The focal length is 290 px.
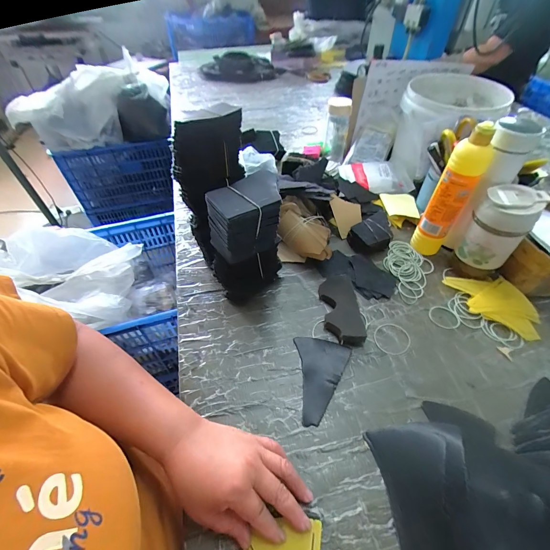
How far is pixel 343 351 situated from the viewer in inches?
17.17

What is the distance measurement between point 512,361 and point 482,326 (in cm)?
6.0

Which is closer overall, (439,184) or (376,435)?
(376,435)

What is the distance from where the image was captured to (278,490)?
0.29 m

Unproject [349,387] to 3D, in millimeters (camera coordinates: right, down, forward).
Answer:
(103, 155, 401)

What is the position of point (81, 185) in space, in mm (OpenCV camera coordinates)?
(-864, -401, 1300)

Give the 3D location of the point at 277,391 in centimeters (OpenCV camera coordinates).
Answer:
(0.3, 15.9, 39.8)

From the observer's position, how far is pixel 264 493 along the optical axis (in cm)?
28.8

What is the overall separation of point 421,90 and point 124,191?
4.188ft

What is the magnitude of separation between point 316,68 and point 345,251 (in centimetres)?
113.2

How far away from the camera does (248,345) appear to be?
44.4cm

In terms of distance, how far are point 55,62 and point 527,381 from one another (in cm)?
297.0

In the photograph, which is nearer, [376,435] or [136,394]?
[136,394]

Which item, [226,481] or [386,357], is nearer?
[226,481]

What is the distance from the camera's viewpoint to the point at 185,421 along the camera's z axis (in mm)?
317

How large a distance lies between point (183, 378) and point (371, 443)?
259mm

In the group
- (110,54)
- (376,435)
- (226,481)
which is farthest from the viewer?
(110,54)

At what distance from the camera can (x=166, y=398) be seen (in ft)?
1.09

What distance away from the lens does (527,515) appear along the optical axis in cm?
29.6

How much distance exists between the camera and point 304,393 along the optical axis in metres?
0.40

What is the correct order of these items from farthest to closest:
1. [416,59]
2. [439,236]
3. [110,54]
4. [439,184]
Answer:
[110,54]
[416,59]
[439,236]
[439,184]

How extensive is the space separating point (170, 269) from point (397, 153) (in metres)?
0.83

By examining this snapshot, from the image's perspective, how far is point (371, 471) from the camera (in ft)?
1.11
